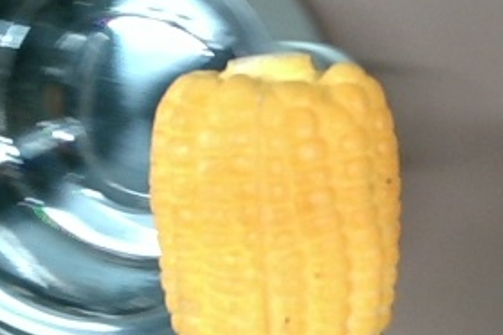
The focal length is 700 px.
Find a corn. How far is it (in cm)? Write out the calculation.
Location: (276, 184)
Endpoints: (166, 299), (392, 299)
Size in the image = 392 - 166 = 226 px
Actual size ≈ 4.2 cm
Distance from the camera = focal length * actual size / size in the image = 700 * 4.2 / 226 = 13.0 cm
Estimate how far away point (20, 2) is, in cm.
39.0
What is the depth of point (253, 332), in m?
0.12
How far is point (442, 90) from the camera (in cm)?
46.0
